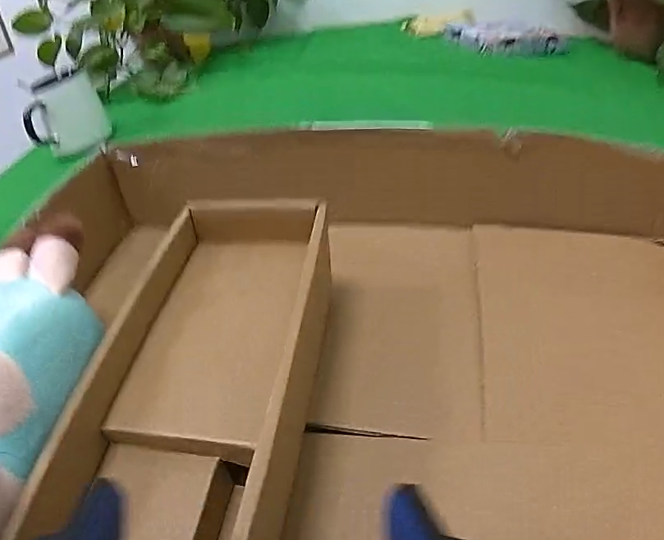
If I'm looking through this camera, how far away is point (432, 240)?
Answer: 348mm.
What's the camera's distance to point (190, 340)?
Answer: 226mm.
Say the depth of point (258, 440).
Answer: 179mm.
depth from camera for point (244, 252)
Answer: 276mm.
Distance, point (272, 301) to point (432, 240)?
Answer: 149mm.
